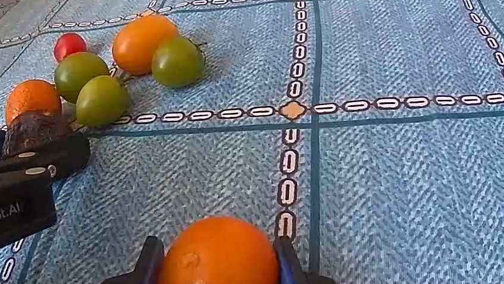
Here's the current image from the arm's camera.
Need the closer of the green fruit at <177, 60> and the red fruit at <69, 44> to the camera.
the green fruit
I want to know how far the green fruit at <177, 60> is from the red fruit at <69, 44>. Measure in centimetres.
11.5 centimetres
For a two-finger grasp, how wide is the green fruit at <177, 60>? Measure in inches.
1.2 inches
